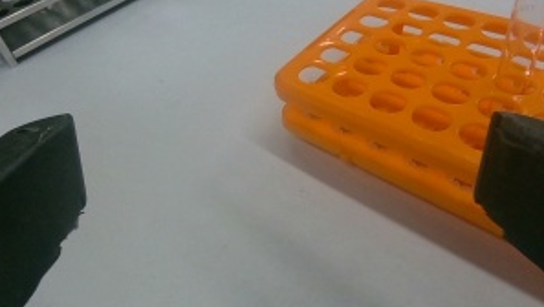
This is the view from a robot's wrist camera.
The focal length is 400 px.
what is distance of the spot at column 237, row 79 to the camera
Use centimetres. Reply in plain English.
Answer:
The estimated depth of the spot at column 237, row 79 from the camera is 30.6 cm.
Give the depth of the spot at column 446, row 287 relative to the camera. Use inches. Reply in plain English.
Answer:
Along the camera's viewing axis, the spot at column 446, row 287 is 7.4 in out.
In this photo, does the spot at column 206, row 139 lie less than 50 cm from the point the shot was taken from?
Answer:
Yes
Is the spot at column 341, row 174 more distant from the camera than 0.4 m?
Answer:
No
